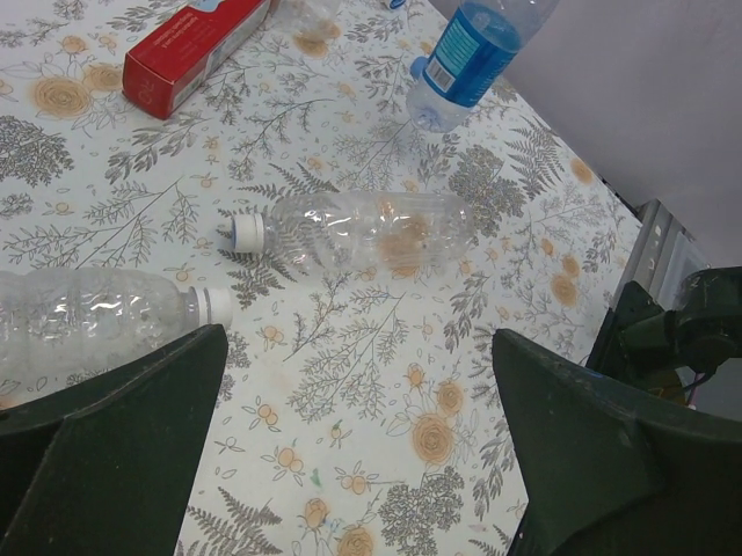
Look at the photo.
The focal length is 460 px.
If someone looks at this photo as it is, which side, right or left, should they search for the bottle at (x=488, y=31)?
right
If the wrist turned the camera toward the bottle at (x=488, y=31), would it be turning right or left?
right
